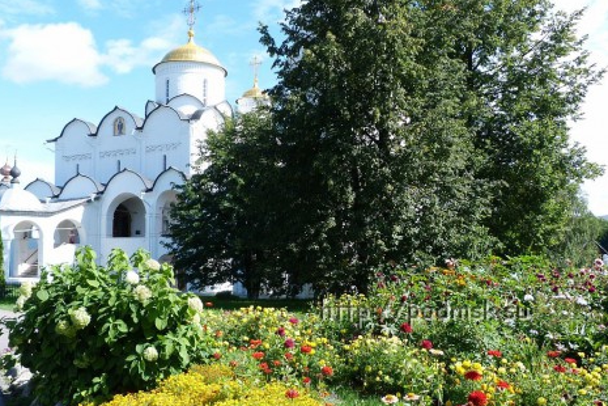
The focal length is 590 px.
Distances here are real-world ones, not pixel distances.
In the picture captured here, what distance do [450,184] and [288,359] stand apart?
8.45 meters

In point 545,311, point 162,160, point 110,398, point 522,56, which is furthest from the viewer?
point 162,160

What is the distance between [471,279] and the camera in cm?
713

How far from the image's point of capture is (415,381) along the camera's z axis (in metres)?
5.17

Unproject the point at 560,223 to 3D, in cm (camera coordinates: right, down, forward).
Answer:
(862, 68, 1975)

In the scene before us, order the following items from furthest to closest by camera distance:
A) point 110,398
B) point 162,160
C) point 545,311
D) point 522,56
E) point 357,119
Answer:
point 162,160 → point 522,56 → point 357,119 → point 545,311 → point 110,398

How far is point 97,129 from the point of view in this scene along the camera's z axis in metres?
34.3

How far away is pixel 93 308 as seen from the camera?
5406mm

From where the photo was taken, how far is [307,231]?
13.0 metres

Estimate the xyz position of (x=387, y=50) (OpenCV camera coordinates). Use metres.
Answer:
(1.74, -3.18, 12.17)

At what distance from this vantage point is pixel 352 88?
12.7 metres

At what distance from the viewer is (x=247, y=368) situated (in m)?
5.31

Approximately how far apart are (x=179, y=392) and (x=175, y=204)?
1814 cm

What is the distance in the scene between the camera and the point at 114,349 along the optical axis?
525 centimetres

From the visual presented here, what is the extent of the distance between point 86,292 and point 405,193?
8.26 m

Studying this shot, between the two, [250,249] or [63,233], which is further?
[63,233]

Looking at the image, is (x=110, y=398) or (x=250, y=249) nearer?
(x=110, y=398)

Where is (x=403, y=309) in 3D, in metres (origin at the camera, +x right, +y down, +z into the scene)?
(1.17, 1.26, 6.95)

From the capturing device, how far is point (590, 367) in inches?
212

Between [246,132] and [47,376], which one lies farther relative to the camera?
[246,132]

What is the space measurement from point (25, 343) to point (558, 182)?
640 inches

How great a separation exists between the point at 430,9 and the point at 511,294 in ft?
32.0

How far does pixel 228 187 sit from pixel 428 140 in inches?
376
